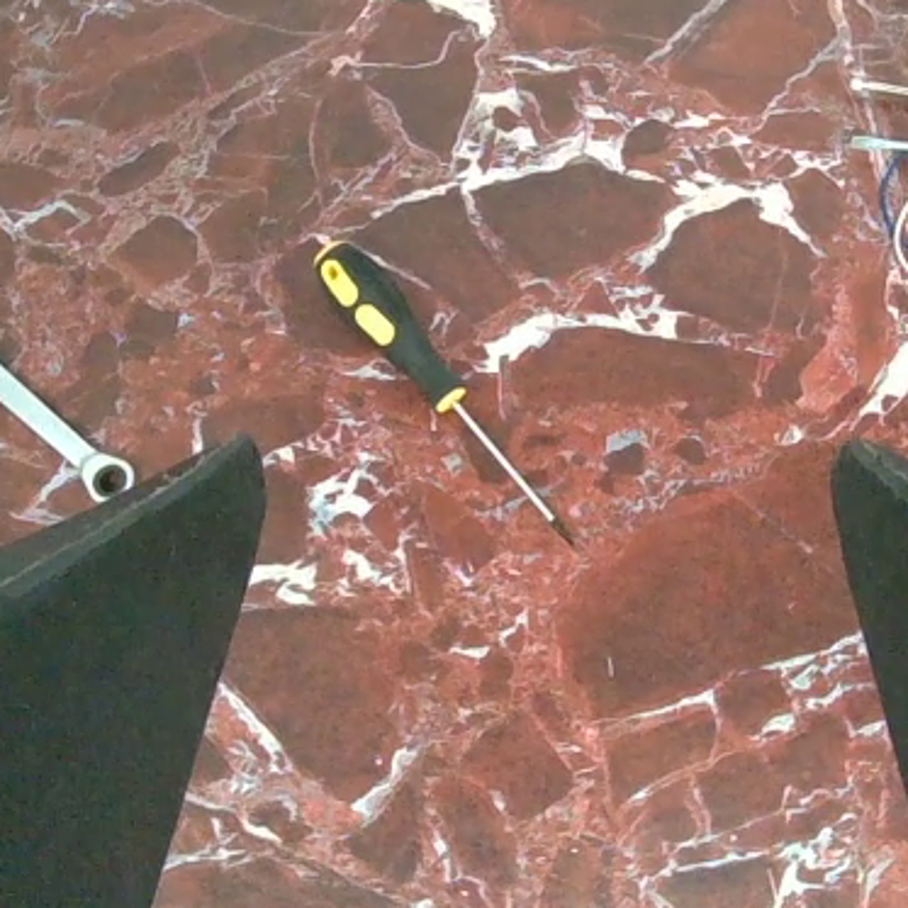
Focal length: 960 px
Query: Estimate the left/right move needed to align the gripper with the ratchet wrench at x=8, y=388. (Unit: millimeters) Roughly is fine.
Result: left 217 millimetres
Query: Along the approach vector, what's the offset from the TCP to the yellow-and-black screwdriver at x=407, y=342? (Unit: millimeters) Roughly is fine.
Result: approx. 163 millimetres
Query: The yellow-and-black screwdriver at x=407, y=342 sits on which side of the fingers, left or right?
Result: left
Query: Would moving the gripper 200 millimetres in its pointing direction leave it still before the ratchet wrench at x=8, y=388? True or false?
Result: false
